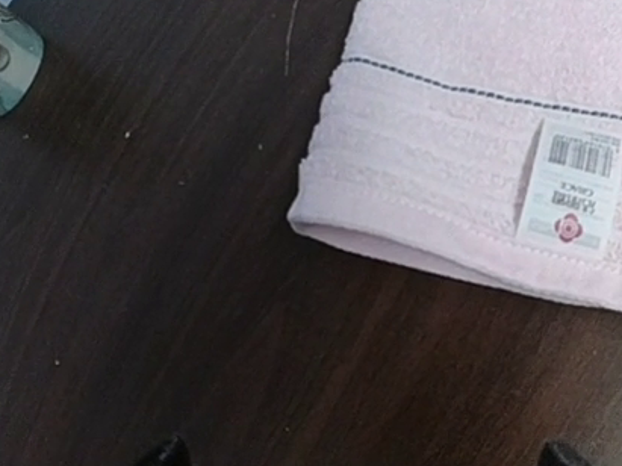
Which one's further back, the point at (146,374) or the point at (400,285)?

The point at (146,374).

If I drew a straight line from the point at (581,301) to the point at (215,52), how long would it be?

Around 212 mm.

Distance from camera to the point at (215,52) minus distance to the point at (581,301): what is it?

Around 109 mm.

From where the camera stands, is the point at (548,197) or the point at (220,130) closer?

The point at (548,197).

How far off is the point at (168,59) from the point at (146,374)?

Around 169 mm.

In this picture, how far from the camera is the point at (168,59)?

Around 270 mm.

